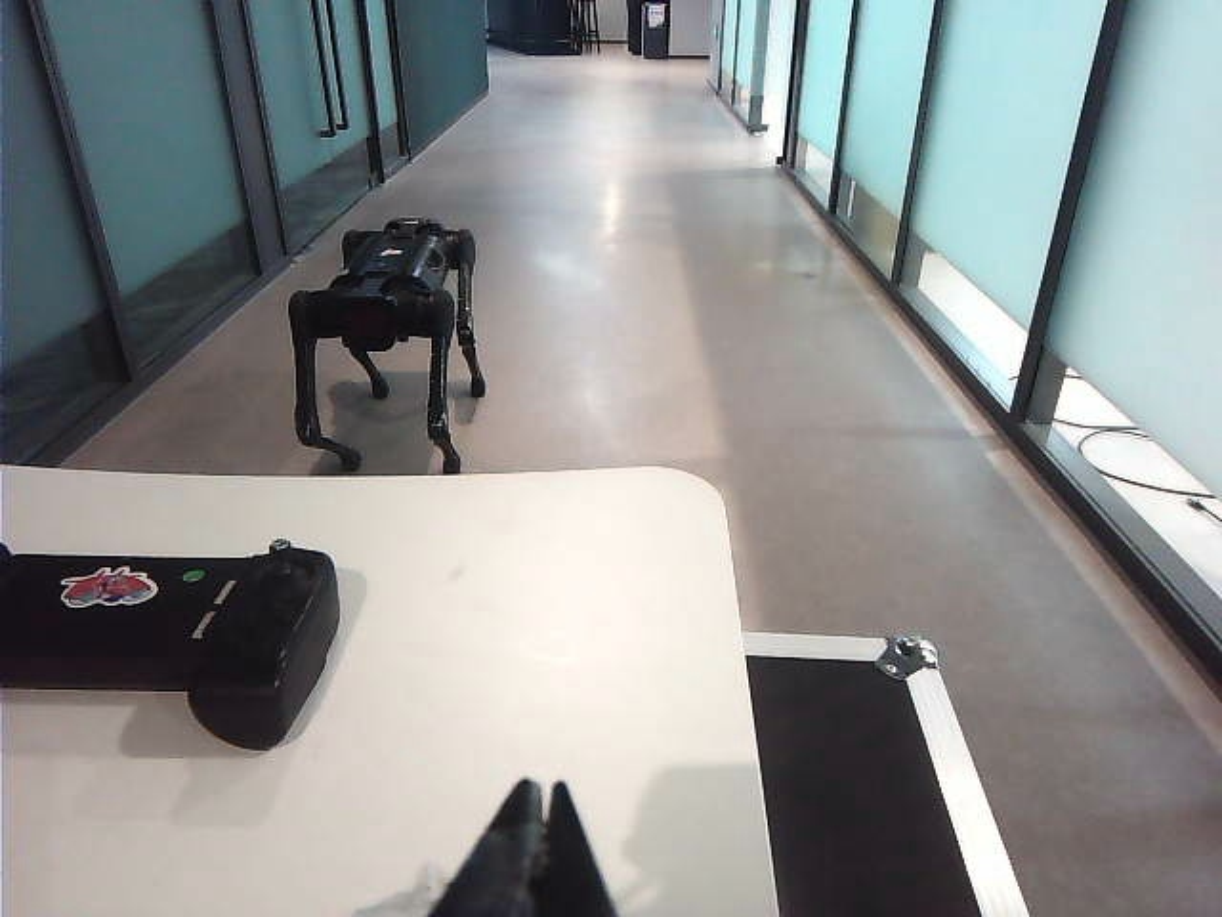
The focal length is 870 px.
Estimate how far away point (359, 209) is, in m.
4.264
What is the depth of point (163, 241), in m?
2.536
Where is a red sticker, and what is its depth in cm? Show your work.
Position in the image: (107, 587)
Endpoints: (65, 588), (155, 584)
Size in the image = √((155 - 65)² + (588 - 584)²) = 90 px
Physical size ≈ 4.3 cm
Depth = focal length · physical size / size in the image = 870 · 4.3 / 90 = 41.6 cm
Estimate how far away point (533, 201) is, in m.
4.453
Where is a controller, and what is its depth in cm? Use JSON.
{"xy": [235, 631], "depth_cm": 38.7}
